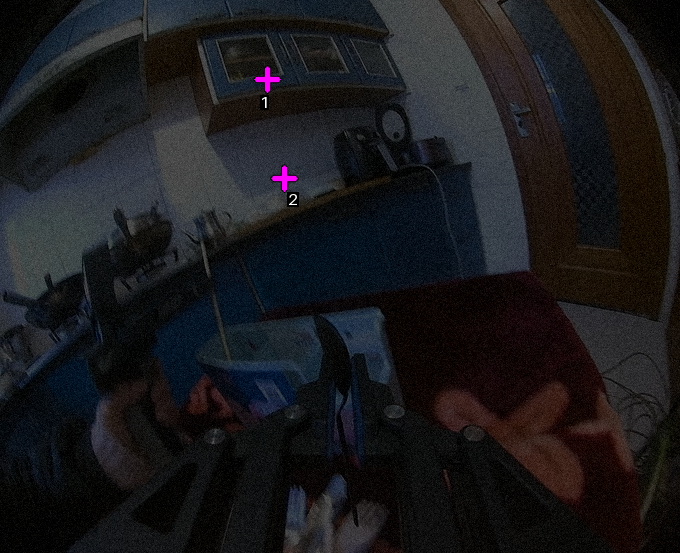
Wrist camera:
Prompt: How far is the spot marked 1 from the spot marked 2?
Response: Roughly 0.520 m

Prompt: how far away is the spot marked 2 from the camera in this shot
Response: Roughly 1.181 m

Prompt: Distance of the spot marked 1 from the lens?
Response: Roughly 0.750 m

